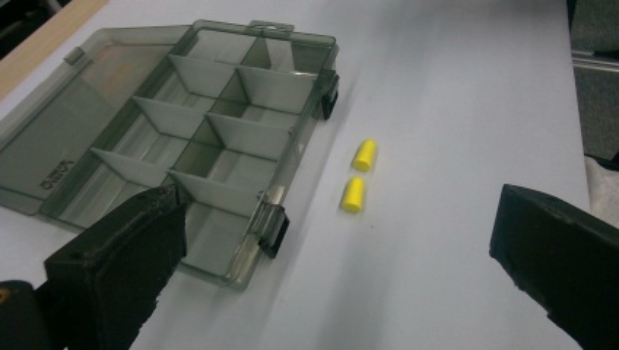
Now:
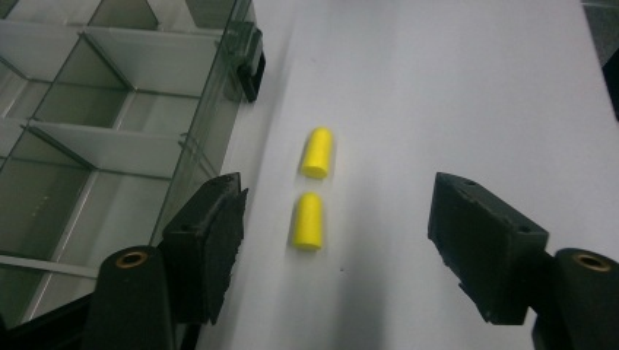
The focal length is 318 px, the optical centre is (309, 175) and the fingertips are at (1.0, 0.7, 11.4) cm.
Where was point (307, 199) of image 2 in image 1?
[354, 181]
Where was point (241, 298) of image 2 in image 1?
[306, 234]
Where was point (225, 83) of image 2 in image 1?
[314, 106]
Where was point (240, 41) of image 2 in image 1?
[326, 81]
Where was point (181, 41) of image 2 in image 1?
[292, 78]
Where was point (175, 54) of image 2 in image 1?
[286, 85]
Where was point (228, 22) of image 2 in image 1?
[321, 69]
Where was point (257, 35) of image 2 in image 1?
[336, 79]
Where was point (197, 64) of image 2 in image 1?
[298, 93]
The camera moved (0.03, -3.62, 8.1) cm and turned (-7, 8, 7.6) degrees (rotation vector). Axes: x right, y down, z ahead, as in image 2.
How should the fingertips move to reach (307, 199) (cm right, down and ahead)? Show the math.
In image 1: (354, 181)
Lens distortion: small
With the camera's turn undone = (354, 181) rotated by (7, -8, -7.6) degrees = (307, 139)
Disparity in y = 139 - 199 = -60 px
Pixels from centre = 139 - 175 = -36 px
Depth = (focal length * move down - pixels from centre * move ahead) / disparity = (318 * (-3.62) - (-36) * 8.1) / (-60) = (-1151.16 - (-291.6)) / (-60) = -859.56 / (-60) = 14.3 cm
Right of the camera = (x - centre x) * depth / focal length = (307 - 309) * 14.3 / 318 = -0.1 cm
Down from the camera = (y - centre y) * depth / focal length = (199 - 175) * 14.3 / 318 = 1.1 cm
From the fingertips = (right, down, depth) - fingertips = (-0.1, 1.1, 14.3) - (1.0, 0.7, 11.4) = (-1.1, 0.4, 2.9) cm
Between the fingers? no
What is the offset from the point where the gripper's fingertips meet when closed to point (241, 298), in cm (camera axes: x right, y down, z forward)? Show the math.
In image 1: (306, 234)
Lens distortion: small
With the camera's turn undone = (306, 234) rotated by (7, -8, -7.6) degrees = (267, 198)
Disparity in y = 198 - 298 = -100 px
Pixels from centre = 198 - 175 = 23 px
Depth = (focal length * move down - pixels from centre * move ahead) / disparity = (318 * (-3.62) - 23 * 8.1) / (-100) = (-1151.16 - 186.3) / (-100) = -1337.46 / (-100) = 13.4 cm
Right of the camera = (x - centre x) * depth / focal length = (241 - 309) * 13.4 / 318 = -2.9 cm
Down from the camera = (y - centre y) * depth / focal length = (298 - 175) * 13.4 / 318 = 5.2 cm
From the fingertips = (right, down, depth) - fingertips = (-2.9, 5.2, 13.4) - (1.0, 0.7, 11.4) = (-3.9, 4.5, 2.0) cm
Between the fingers? no
